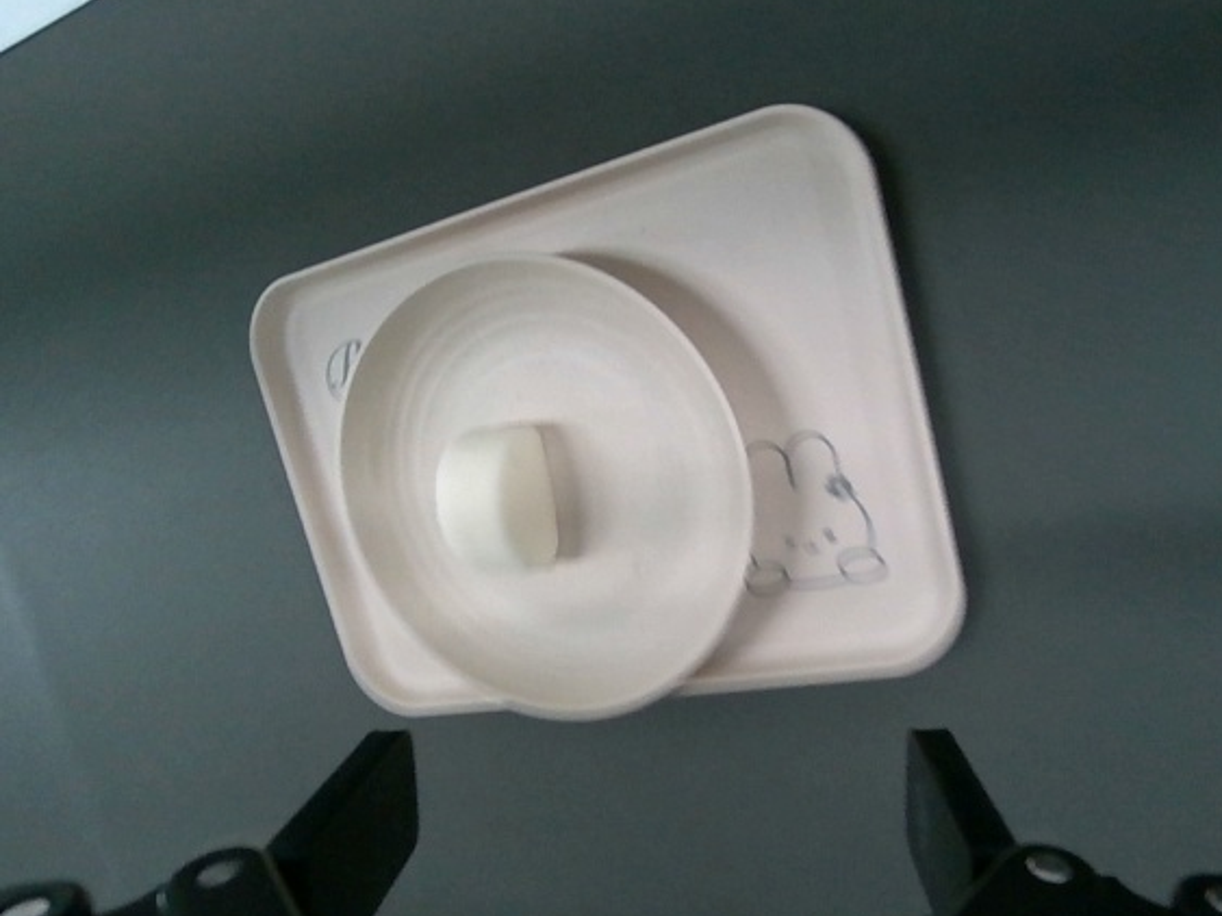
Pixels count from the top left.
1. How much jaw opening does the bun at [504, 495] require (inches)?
around 2.1 inches
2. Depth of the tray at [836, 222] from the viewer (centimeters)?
around 30.5 centimeters
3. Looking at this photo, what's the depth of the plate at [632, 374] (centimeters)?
around 34.3 centimeters
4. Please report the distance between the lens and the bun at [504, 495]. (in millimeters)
around 367 millimeters
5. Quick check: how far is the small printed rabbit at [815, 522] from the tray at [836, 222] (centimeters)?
around 11.4 centimeters
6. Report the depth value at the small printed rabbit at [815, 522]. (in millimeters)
around 332 millimeters
